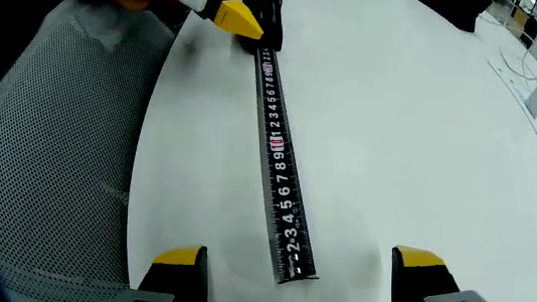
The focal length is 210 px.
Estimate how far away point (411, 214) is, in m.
0.146
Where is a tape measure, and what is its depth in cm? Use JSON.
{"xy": [290, 242], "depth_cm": 12.8}
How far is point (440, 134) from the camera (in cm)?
18.3
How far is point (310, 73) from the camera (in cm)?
22.6
